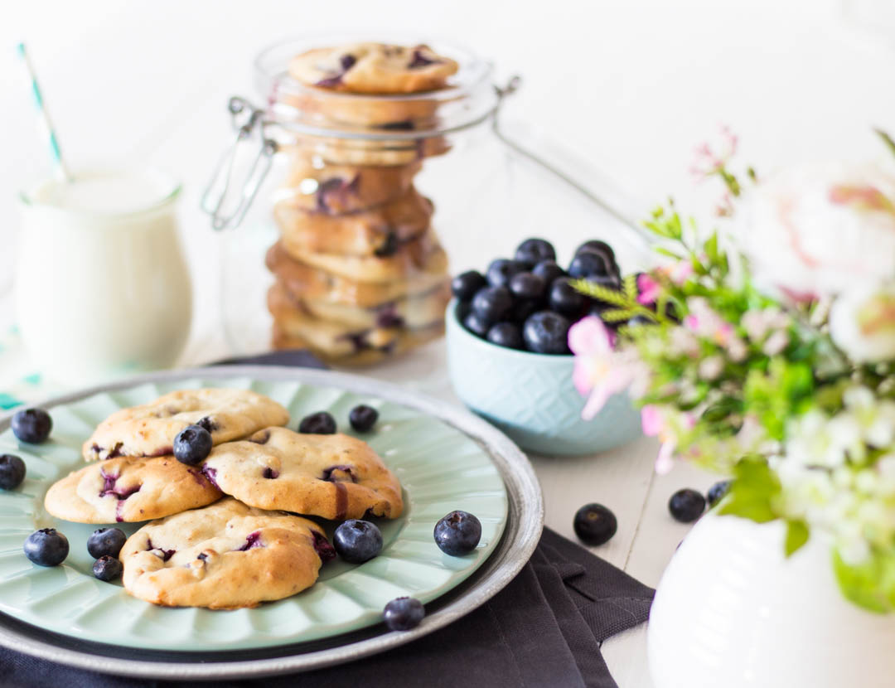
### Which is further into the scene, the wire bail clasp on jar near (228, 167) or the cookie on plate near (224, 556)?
The wire bail clasp on jar.

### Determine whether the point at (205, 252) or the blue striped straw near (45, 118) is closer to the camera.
The blue striped straw near (45, 118).

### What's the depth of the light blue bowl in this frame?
71.6 centimetres.

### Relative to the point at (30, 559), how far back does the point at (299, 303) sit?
21.4 centimetres.

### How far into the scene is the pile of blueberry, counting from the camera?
71.9 centimetres.

